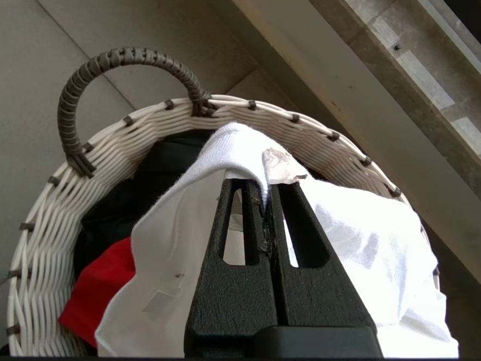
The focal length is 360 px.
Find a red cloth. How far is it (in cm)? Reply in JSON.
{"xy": [107, 274], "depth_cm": 28.8}
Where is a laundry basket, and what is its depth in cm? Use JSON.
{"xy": [104, 160], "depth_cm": 31.6}
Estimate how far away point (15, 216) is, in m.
0.582
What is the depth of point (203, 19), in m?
0.676
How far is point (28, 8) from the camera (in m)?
0.627
